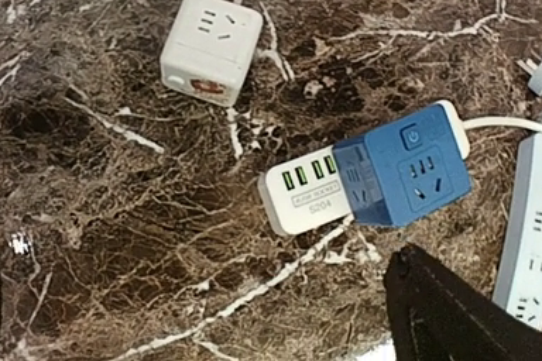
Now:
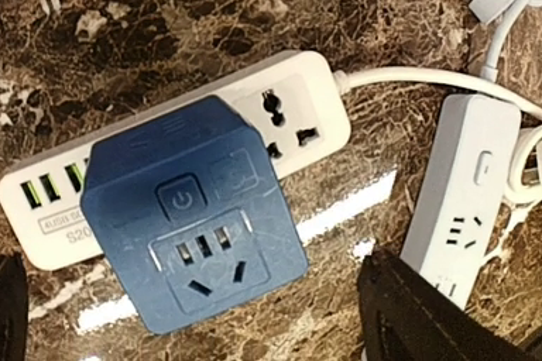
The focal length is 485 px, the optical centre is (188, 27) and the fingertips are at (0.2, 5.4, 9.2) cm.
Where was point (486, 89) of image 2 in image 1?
out of view
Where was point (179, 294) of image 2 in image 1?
[410, 197]
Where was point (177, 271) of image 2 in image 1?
[408, 181]
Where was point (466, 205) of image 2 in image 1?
out of view
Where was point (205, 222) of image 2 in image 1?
[422, 151]
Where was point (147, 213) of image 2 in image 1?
[395, 144]
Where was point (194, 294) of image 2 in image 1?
[416, 198]
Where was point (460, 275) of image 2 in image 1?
out of view
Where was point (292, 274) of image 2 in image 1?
[463, 189]
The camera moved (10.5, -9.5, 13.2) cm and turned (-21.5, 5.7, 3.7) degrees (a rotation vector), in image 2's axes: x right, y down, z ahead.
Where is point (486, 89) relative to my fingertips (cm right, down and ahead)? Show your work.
Same point in image 1: out of view, so can't triangulate
Depth ≈ 22.4 cm
Right of the camera ≈ 15.9 cm
Down from the camera ≈ 3.3 cm
Offset = (right, down, depth) - fingertips = (15.9, 3.3, 22.4) - (0.2, 5.4, 9.2) = (15.7, -2.1, 13.2) cm
Between the fingers? no
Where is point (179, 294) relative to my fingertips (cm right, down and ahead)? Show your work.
Same point in image 1: (410, 197)
Lens distortion: large, but it has little effect on this depth
Corrected for the turn = (410, 197) rotated by (21.5, -5.7, -3.7) degrees = (348, -6)
Parallax in y = -6 - 294 = -300 px
Pixels from centre = -6 - 27 = -33 px
Depth = (focal length × move down - pixels from centre × move ahead) / parallax = (485 × (-9.5) - (-33) × 13.2) / (-300) = (-4607.5 - (-435.6)) / (-300) = -4171.9 / (-300) = 13.9 cm
Right of the camera ≈ -0.3 cm
Down from the camera ≈ 8.5 cm
Offset = (right, down, depth) - fingertips = (-0.3, 8.5, 13.9) - (0.2, 5.4, 9.2) = (-0.5, 3.1, 4.7) cm
Between the fingers? no
